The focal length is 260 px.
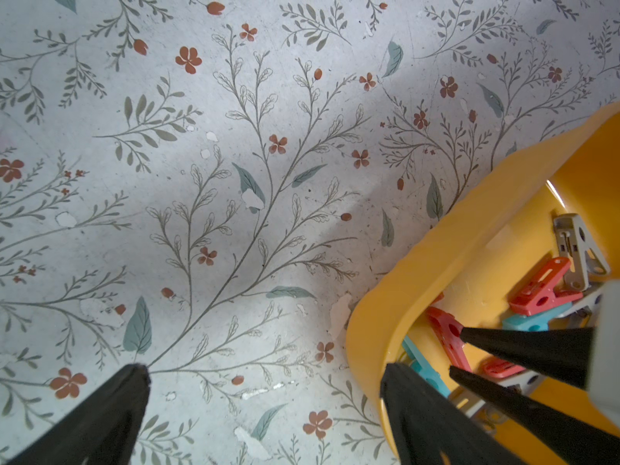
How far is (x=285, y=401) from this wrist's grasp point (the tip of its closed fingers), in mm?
105

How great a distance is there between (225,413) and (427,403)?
0.147 meters

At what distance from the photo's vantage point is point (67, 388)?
0.475 ft

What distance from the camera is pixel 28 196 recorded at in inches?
5.55

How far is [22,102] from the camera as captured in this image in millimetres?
141

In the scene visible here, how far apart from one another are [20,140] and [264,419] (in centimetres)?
23.1

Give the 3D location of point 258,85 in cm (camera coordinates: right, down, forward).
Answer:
(-3.8, -9.8, 18.2)

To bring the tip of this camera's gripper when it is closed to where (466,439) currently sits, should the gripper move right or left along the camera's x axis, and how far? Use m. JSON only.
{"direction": "right", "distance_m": 0.047}

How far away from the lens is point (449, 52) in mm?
218

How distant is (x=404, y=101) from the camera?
0.680 ft

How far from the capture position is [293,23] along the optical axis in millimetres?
188

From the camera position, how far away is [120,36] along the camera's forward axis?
6.20 inches

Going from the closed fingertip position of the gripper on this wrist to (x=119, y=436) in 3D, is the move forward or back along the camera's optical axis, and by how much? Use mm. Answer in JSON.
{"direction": "back", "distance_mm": 21}

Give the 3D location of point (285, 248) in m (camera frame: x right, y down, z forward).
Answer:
(-0.019, 0.011, 0.184)

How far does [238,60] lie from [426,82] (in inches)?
5.67

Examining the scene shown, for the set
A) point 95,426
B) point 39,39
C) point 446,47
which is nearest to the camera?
point 95,426

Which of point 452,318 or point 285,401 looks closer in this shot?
point 285,401

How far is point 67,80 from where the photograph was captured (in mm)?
148

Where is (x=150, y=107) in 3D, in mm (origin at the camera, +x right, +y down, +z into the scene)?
(-107, -79, 162)

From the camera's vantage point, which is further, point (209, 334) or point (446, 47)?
point (446, 47)

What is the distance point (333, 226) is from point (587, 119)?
0.241 meters

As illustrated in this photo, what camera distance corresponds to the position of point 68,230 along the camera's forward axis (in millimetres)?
147

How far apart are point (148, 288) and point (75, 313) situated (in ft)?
0.148

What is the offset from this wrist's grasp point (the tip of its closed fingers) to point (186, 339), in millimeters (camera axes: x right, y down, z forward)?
(-71, 17, 70)

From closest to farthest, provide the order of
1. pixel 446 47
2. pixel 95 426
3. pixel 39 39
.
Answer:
pixel 95 426, pixel 39 39, pixel 446 47

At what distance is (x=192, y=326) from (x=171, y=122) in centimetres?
12.9

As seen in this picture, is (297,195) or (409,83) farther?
(409,83)
